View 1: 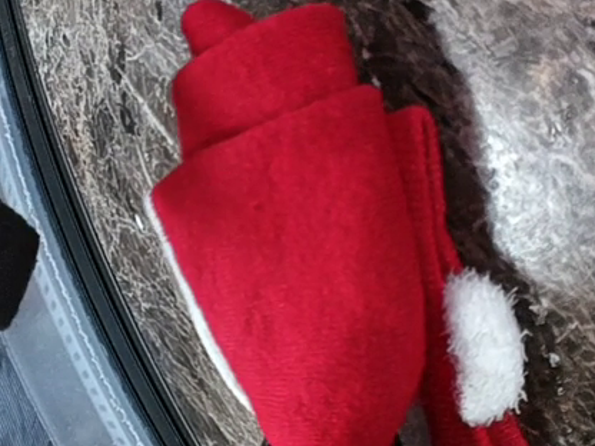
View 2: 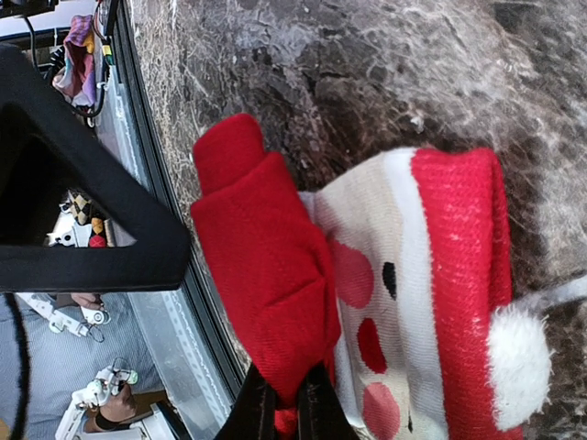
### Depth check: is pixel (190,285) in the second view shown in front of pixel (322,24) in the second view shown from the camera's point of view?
Nope

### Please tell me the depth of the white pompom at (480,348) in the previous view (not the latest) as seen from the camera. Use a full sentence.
Along the camera's viewing axis, the white pompom at (480,348) in the previous view (not the latest) is 6.6 cm out.

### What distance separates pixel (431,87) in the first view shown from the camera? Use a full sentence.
The distance from the camera to pixel (431,87) in the first view shown is 7.0 cm.

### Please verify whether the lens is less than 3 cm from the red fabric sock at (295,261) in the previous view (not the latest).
Nope

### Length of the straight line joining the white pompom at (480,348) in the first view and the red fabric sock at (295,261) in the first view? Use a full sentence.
The white pompom at (480,348) in the first view and the red fabric sock at (295,261) in the first view are 3.0 cm apart.

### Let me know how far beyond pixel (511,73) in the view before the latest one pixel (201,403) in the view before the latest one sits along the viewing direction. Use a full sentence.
The additional distance from the camera to pixel (201,403) in the view before the latest one, beyond pixel (511,73) in the view before the latest one, is 10.3 cm.

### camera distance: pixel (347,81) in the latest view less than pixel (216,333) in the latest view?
Yep

